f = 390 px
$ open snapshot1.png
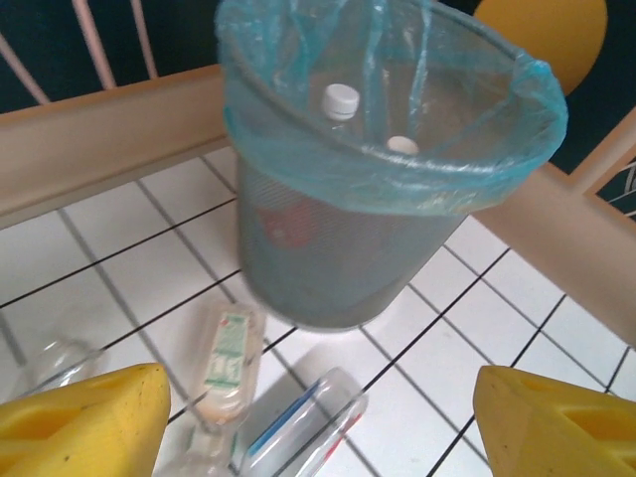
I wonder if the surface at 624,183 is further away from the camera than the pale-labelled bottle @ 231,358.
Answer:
Yes
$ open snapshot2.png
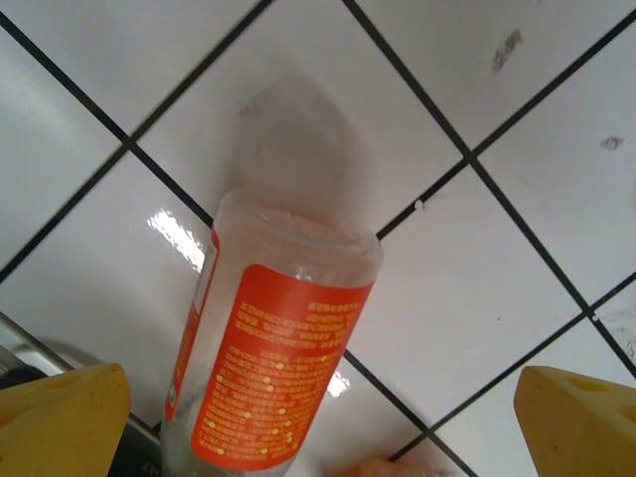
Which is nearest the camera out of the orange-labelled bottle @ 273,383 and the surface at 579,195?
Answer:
orange-labelled bottle @ 273,383
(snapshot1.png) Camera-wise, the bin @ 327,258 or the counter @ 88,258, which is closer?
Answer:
bin
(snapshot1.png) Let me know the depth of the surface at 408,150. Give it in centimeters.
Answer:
35.2
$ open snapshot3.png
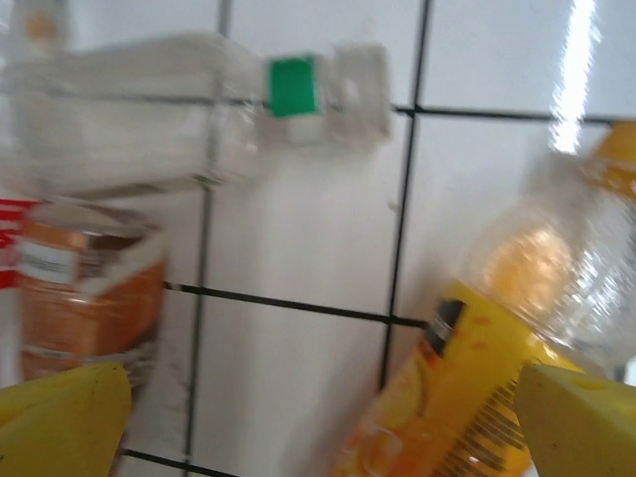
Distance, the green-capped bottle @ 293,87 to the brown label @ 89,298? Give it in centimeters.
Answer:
11.7
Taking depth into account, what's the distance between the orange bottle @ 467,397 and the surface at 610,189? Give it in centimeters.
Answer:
9.5
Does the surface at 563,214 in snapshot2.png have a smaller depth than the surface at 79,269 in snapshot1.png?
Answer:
Yes
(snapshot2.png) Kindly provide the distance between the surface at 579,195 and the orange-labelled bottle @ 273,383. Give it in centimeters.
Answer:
15.4
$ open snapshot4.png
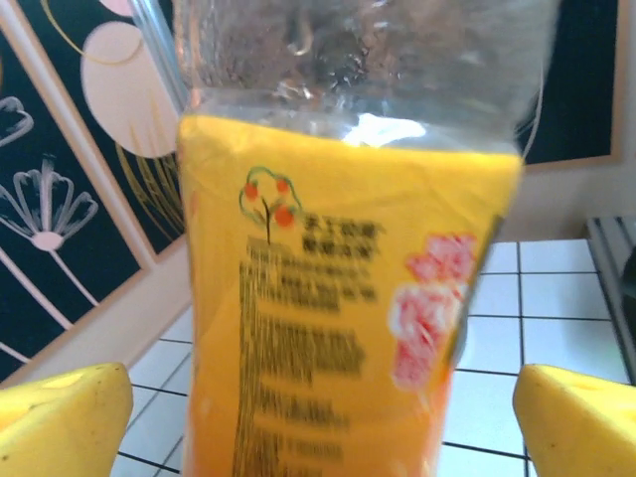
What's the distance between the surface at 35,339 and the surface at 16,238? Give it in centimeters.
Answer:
15.2
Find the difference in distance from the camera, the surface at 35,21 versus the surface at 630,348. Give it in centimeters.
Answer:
16.7
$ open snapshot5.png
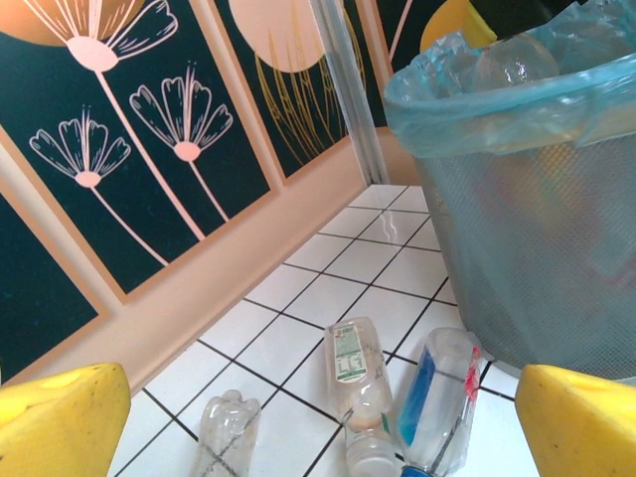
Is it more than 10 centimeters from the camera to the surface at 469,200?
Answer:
Yes
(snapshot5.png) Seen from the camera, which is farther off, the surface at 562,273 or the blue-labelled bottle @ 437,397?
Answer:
blue-labelled bottle @ 437,397
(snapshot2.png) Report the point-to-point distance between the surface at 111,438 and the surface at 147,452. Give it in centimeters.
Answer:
12.8
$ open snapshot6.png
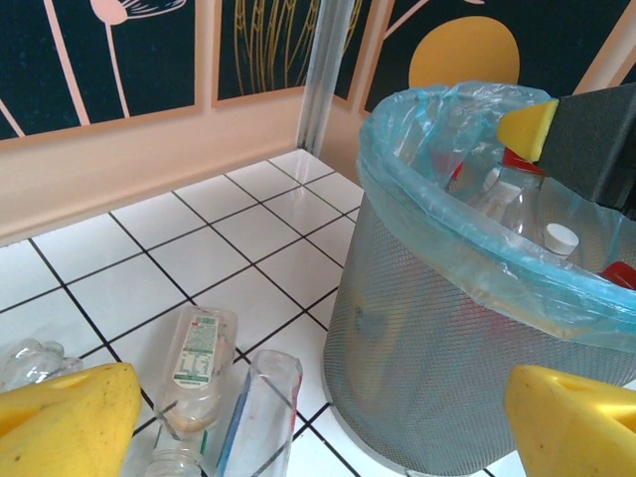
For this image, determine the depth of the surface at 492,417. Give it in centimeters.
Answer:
27.2
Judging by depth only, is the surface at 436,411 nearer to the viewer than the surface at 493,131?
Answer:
Yes
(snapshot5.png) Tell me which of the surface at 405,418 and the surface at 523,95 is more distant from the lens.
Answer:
surface at 405,418
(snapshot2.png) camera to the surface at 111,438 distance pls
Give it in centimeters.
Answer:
8.8
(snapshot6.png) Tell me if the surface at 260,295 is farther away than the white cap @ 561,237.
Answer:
Yes
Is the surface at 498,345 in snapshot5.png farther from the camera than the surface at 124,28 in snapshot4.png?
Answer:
No
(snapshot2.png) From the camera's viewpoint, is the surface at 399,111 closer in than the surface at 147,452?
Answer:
Yes
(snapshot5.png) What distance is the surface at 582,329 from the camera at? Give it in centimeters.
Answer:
30.4
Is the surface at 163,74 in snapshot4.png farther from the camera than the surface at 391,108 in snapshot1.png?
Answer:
Yes
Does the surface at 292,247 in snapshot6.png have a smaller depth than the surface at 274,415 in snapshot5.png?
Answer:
No
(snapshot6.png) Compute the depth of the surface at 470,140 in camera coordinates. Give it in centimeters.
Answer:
34.6
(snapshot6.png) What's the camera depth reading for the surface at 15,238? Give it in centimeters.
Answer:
48.5
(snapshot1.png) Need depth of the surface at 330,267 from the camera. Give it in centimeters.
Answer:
33.4
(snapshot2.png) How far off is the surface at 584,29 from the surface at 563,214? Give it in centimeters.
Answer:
7.5
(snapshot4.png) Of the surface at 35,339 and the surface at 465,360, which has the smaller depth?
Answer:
surface at 465,360
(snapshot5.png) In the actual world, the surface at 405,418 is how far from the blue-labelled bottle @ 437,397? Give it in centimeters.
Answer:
4.1
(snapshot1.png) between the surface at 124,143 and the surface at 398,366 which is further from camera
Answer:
surface at 124,143
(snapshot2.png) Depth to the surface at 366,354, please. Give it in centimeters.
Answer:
18.9
